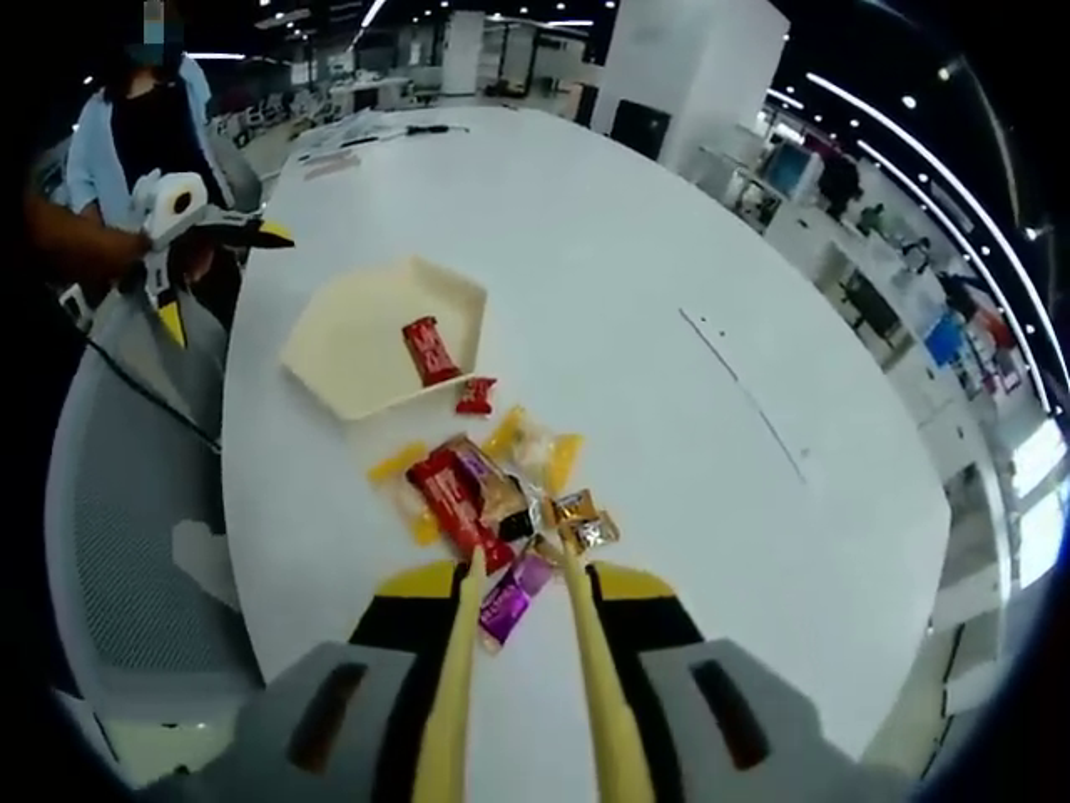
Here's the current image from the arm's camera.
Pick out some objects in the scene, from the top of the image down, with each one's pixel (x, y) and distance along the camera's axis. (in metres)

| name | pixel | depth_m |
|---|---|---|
| black monitor | [639, 127] | 1.895 |
| cream hexagonal tray | [346, 345] | 0.325 |
| red candy bar | [428, 352] | 0.317 |
| red candy bar | [473, 398] | 0.302 |
| yellow snack packet | [542, 455] | 0.277 |
| red candy bar | [438, 477] | 0.242 |
| yellow snack packet | [388, 477] | 0.254 |
| purple candy bar | [504, 606] | 0.213 |

